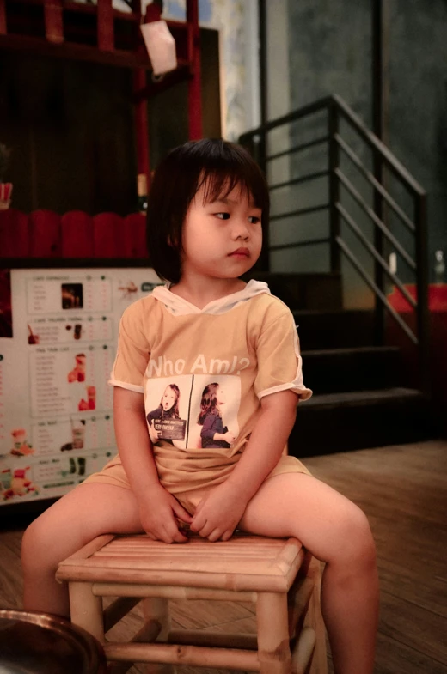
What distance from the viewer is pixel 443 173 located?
4.65 meters

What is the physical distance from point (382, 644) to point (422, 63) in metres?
4.22

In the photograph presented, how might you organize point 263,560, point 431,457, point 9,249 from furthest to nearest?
1. point 431,457
2. point 9,249
3. point 263,560

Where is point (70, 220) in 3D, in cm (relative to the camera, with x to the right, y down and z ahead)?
(-51, -39, 213)

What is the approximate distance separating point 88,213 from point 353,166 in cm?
193

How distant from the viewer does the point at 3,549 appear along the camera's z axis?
1.82m

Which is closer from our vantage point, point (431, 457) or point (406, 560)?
point (406, 560)

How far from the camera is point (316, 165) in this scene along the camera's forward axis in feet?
14.7

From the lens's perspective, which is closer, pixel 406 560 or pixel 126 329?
pixel 126 329

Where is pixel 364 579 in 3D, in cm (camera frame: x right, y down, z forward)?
(18, 31, 80)

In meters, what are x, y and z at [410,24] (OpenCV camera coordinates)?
(1.29, -2.16, 4.38)

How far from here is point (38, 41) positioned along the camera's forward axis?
2.13 metres

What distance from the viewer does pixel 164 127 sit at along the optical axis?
154 inches

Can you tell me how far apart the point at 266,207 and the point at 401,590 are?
101cm

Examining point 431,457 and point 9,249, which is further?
point 431,457

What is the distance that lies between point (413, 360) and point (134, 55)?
218cm

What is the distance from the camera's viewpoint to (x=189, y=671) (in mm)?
1139

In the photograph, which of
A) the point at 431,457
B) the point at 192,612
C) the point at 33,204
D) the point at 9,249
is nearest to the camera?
the point at 192,612

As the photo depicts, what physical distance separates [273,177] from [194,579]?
417 centimetres

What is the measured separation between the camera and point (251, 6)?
4426 millimetres

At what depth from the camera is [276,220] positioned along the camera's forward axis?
15.3 ft

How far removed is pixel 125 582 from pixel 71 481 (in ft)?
4.49

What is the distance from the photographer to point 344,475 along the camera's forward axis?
101 inches
